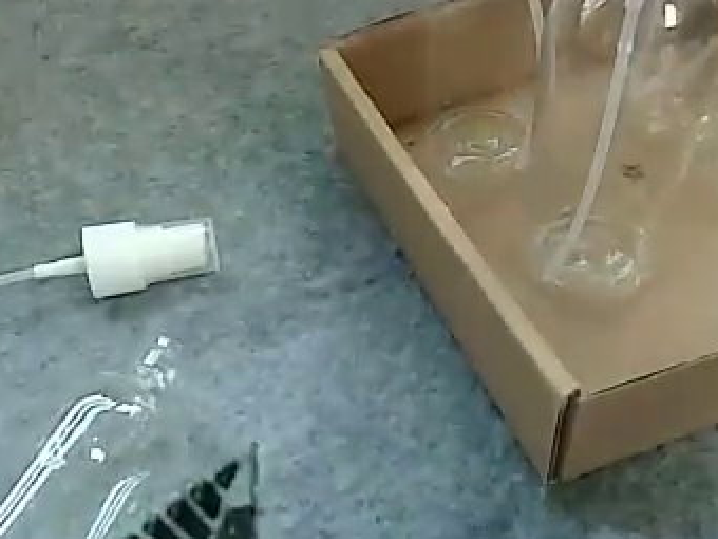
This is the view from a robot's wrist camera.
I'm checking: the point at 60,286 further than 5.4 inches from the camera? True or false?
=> True
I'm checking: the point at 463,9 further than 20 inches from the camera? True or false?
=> False
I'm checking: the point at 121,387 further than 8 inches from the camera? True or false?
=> True
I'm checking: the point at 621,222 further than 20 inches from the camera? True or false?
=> False
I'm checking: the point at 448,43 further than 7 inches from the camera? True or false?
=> True
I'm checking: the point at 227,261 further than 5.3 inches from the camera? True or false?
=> True
